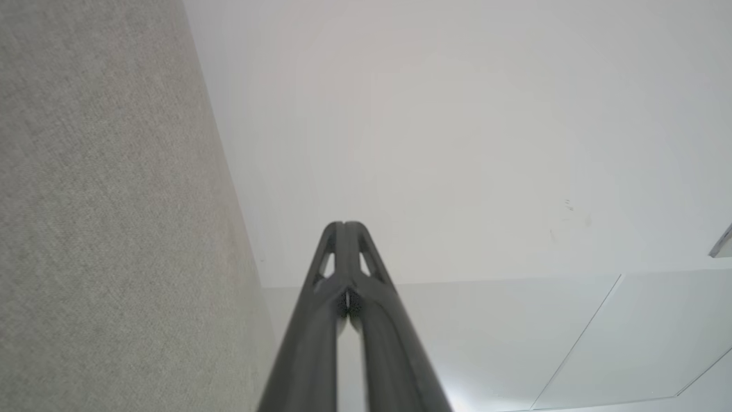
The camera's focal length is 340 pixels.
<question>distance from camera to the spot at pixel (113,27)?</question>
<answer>196 millimetres</answer>
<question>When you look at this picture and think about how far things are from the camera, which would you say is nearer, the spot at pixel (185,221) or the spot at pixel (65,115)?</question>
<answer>the spot at pixel (65,115)</answer>
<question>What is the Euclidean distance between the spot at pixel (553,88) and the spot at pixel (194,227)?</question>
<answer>500 millimetres</answer>
